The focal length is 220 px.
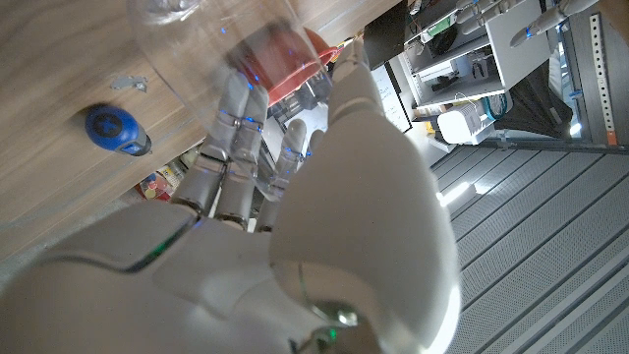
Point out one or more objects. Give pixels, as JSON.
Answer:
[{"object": "bottle", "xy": [211, 27]}]

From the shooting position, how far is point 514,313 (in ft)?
3.987

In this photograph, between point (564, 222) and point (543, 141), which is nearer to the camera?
point (564, 222)

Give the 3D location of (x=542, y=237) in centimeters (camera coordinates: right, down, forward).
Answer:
(153.9, 33.9, 144.6)

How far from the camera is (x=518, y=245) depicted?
149.4cm

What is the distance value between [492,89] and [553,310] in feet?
4.554

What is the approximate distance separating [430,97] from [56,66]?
274.5 centimetres

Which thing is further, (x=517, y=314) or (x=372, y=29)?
(x=517, y=314)

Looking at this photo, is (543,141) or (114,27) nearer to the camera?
(114,27)

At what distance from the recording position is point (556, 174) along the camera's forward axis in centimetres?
175.3

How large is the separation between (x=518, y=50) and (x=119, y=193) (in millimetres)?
2389

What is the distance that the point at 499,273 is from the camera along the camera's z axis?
141.3 cm

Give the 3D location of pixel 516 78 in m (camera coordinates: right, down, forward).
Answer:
(1.506, -0.702, 1.590)

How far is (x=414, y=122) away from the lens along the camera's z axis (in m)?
2.576

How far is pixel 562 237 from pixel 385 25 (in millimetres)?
1662

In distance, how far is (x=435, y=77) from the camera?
2.178m

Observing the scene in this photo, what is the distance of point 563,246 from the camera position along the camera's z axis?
134.4 cm

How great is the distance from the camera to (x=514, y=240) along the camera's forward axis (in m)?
1.529
